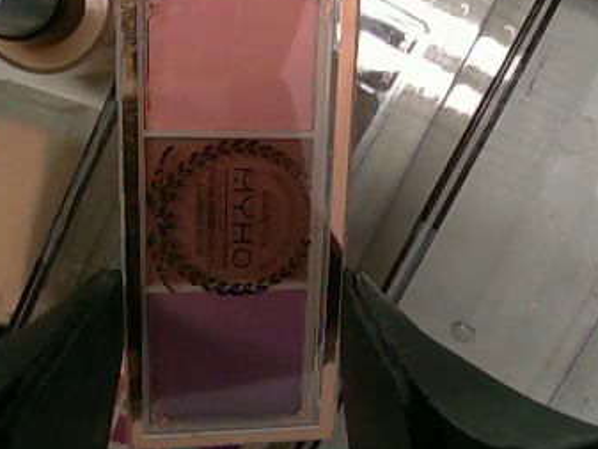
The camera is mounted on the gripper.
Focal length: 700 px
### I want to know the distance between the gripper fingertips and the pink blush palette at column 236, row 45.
5.1 cm

